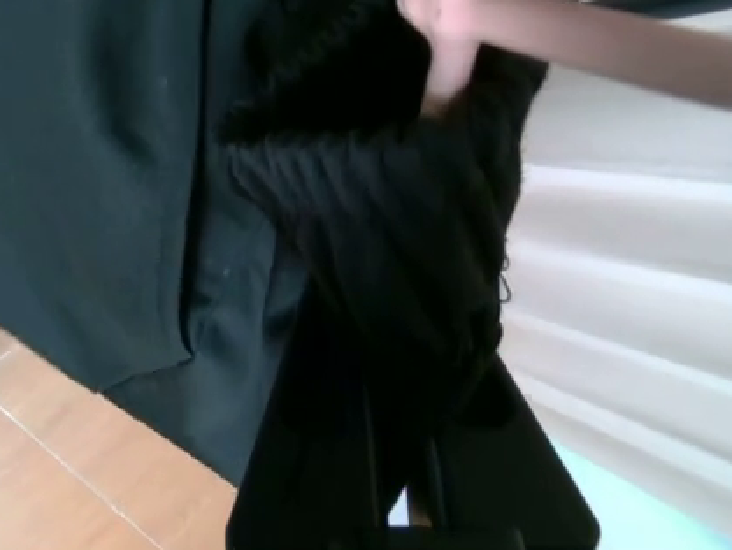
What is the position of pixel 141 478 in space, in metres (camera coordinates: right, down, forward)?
(-0.467, 0.423, 1.137)

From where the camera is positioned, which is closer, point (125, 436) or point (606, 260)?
point (606, 260)

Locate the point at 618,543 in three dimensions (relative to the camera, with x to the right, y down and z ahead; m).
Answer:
(0.488, 0.522, 1.114)

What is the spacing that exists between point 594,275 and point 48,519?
107.5 centimetres

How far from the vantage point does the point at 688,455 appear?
95.7cm

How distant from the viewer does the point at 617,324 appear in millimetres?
873

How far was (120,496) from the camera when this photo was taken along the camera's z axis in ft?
3.666

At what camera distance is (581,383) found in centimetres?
106.8

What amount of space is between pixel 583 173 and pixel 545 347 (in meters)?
0.467

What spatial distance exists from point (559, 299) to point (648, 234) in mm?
261

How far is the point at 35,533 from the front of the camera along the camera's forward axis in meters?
1.034

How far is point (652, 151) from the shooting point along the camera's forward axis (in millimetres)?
611

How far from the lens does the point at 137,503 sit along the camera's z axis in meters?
1.143

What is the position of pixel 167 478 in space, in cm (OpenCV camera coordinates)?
(-42.4, 43.5, 117.2)

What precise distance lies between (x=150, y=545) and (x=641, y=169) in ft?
3.844

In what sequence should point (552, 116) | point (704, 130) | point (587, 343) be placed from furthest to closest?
point (587, 343) > point (552, 116) > point (704, 130)

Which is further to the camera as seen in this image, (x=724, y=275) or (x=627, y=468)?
(x=627, y=468)

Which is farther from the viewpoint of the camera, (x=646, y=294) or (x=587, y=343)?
(x=587, y=343)

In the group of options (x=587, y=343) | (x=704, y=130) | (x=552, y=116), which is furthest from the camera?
(x=587, y=343)

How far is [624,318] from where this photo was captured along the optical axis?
0.850 metres

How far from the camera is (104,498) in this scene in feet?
3.605

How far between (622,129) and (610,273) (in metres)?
0.245
